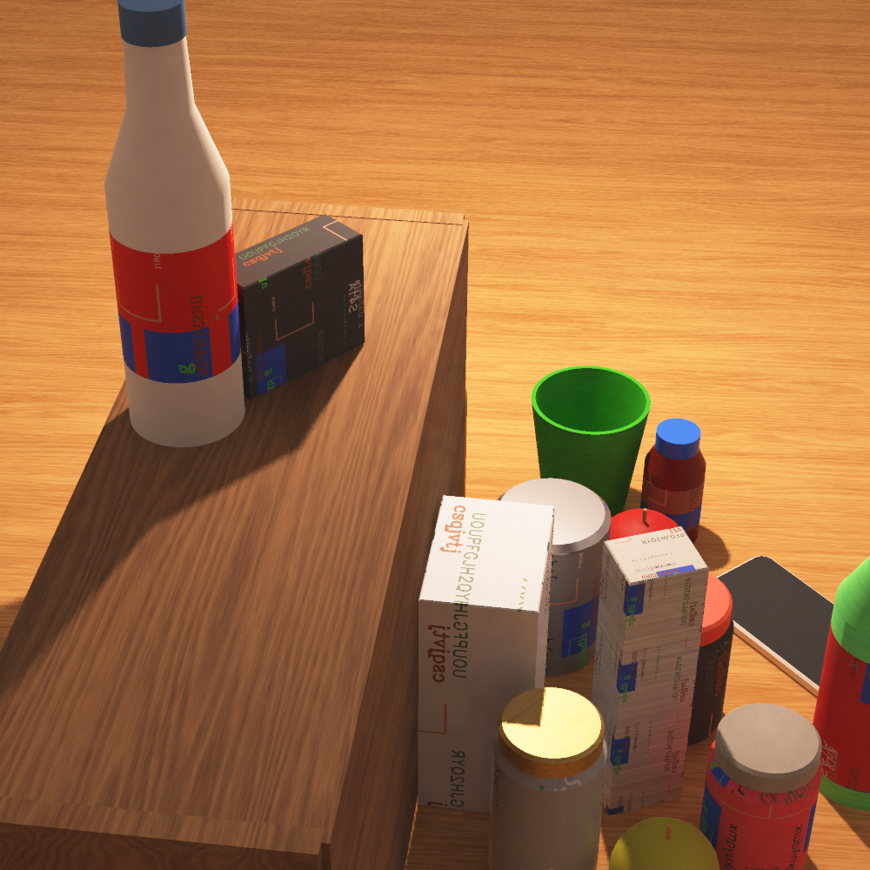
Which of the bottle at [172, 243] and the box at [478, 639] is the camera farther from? The box
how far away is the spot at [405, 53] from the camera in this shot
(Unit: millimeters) About 1945 millimeters
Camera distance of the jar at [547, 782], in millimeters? About 980 millimeters
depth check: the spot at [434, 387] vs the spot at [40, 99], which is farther The spot at [40, 99]
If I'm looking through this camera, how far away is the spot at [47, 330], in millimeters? About 1515 millimeters
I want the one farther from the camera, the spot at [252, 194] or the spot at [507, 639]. The spot at [252, 194]
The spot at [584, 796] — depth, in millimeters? About 990 millimeters
